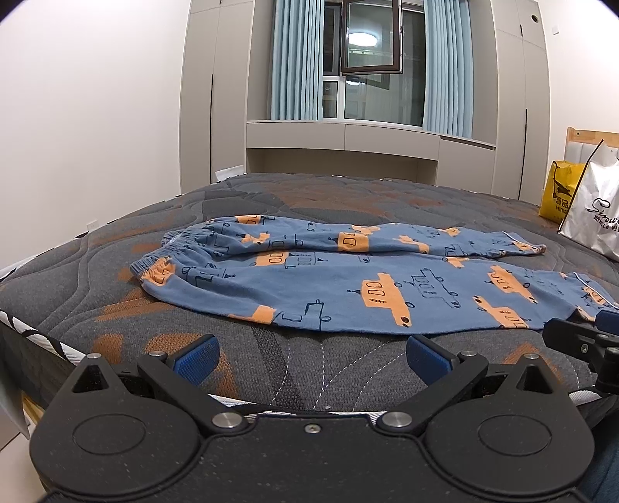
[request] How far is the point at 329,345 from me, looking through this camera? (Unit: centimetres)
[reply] I'd say 21 centimetres.
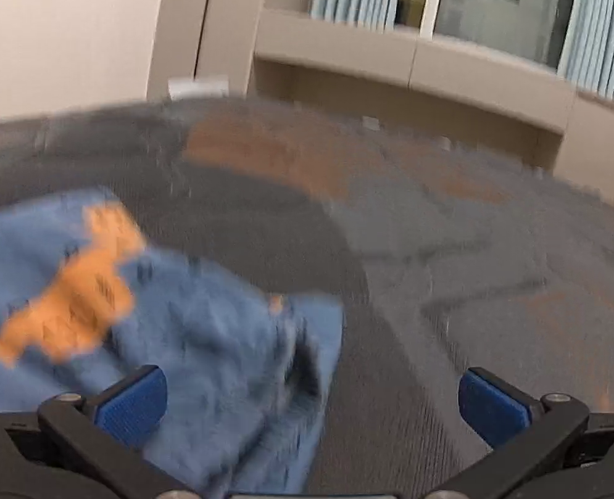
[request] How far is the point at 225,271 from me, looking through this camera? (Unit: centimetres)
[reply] I'd say 34 centimetres.
